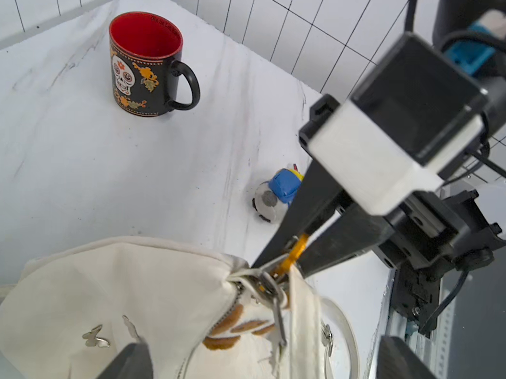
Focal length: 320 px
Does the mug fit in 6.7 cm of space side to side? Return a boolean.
False

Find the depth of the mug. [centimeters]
50.5

